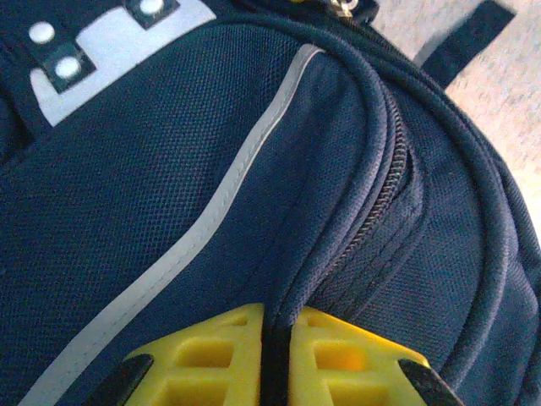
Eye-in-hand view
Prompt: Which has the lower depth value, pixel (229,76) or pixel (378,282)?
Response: Pixel (378,282)

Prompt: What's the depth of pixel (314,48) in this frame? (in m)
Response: 0.134 metres

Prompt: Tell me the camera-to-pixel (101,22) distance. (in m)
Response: 0.188 metres

